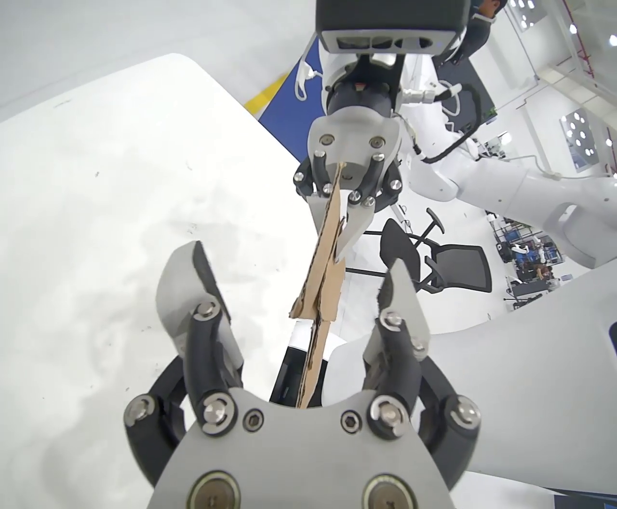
depth to the spot at pixel (220,56) = 1751 millimeters
farthest of the spot at pixel (55,306) and the spot at pixel (387,266) = the spot at pixel (387,266)
distance from camera to the spot at pixel (472,412) = 65 millimeters
the spot at pixel (345,61) observed depth = 185 millimeters
sensor-to-spot at pixel (263,50) distance = 2186 millimeters
the spot at pixel (130,461) z-depth = 267 millimeters
